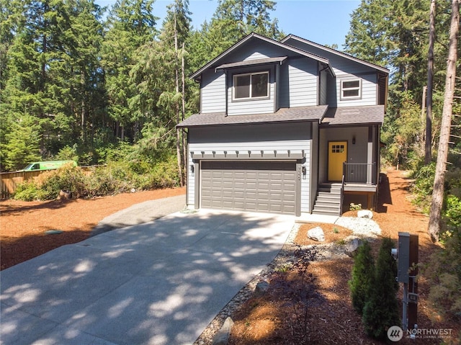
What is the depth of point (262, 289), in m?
4.824
